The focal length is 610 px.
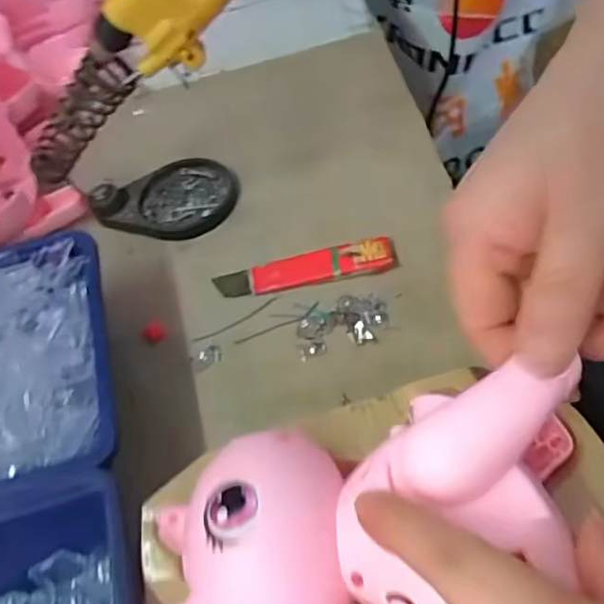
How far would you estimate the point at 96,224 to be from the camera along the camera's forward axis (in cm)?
42.0

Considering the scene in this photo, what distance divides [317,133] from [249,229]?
8.9cm

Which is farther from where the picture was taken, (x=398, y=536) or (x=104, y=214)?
(x=104, y=214)

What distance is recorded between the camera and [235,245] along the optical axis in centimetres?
38.4

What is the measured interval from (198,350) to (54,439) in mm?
94

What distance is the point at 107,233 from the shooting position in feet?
1.36

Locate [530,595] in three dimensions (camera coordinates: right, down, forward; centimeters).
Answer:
(5.0, 6.4, 12.8)

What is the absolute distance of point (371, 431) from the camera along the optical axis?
23.6 centimetres

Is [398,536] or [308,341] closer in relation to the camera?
[398,536]

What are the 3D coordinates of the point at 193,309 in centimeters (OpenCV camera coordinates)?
(-6.4, 0.5, 36.1)

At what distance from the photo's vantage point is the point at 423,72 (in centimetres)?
75.5

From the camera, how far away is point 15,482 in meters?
0.25

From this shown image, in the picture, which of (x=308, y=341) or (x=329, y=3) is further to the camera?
(x=329, y=3)

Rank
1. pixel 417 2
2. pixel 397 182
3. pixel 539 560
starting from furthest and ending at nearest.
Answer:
pixel 417 2 > pixel 397 182 > pixel 539 560

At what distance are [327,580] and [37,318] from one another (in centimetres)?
20.0

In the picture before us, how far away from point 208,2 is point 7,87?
0.26 m

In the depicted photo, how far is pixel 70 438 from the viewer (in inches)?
10.67

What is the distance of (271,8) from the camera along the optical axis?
21.77 inches

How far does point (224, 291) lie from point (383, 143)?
152 millimetres

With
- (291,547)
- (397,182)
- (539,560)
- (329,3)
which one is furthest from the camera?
(329,3)

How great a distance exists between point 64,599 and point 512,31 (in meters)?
0.79

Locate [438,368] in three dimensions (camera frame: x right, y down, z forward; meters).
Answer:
(0.069, 0.034, 0.303)

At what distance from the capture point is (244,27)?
1.797 feet
